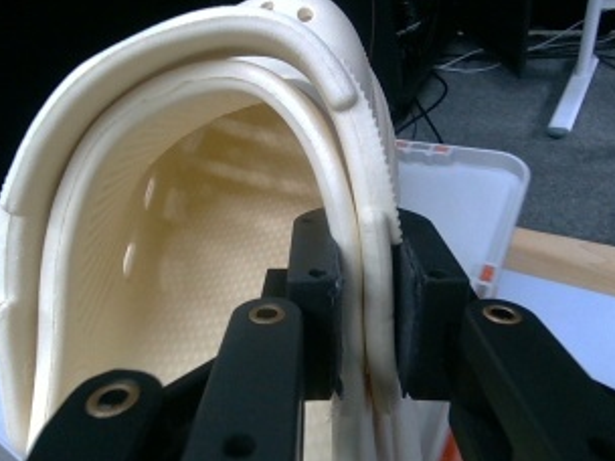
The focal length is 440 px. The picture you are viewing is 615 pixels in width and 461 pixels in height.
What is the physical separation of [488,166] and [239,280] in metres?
0.17

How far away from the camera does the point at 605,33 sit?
166.3cm

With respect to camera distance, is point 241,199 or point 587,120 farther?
point 587,120

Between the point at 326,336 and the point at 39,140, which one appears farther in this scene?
the point at 39,140

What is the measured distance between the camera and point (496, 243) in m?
0.22

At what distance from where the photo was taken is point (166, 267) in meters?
0.18

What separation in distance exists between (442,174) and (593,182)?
123.0 centimetres

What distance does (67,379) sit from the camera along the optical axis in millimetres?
124

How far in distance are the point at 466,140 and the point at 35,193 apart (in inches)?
62.11

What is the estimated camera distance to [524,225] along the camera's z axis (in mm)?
1208

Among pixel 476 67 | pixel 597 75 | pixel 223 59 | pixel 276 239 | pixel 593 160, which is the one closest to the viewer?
pixel 223 59

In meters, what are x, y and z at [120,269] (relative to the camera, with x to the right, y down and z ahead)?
(-0.067, 0.014, 0.158)

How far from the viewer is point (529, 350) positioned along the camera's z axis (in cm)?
6.2

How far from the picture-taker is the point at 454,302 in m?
0.07

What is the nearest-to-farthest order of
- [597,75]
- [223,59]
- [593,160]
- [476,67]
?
1. [223,59]
2. [593,160]
3. [597,75]
4. [476,67]

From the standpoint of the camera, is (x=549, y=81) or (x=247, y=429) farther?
(x=549, y=81)

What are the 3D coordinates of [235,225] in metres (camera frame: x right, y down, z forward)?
(-0.029, -0.002, 0.178)

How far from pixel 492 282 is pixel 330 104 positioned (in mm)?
144

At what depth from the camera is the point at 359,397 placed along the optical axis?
87 mm

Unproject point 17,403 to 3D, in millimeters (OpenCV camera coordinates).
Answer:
(-77, 46, 118)

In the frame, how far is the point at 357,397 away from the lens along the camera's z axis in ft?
0.29

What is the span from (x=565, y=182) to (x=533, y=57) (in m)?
0.77

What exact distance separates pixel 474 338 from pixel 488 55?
2078 mm
